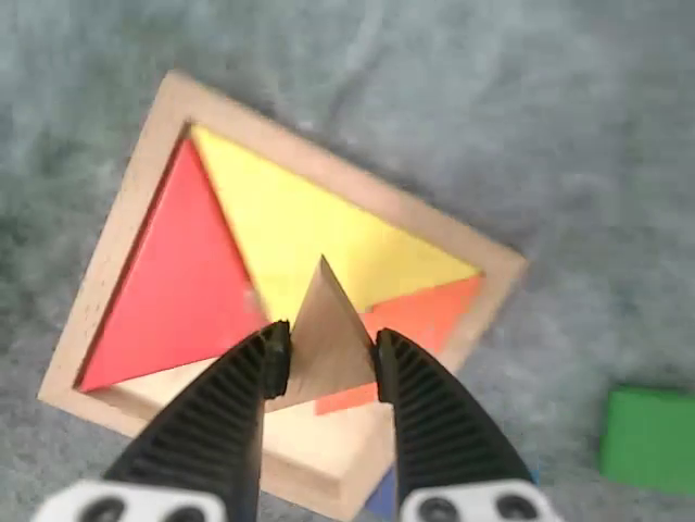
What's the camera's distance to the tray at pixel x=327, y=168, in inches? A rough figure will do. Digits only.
6
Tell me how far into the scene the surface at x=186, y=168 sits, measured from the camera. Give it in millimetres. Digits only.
149
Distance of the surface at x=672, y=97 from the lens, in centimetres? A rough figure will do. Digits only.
15
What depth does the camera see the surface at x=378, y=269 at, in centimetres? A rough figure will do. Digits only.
16
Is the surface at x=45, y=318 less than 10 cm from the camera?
no
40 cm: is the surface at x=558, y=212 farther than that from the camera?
no
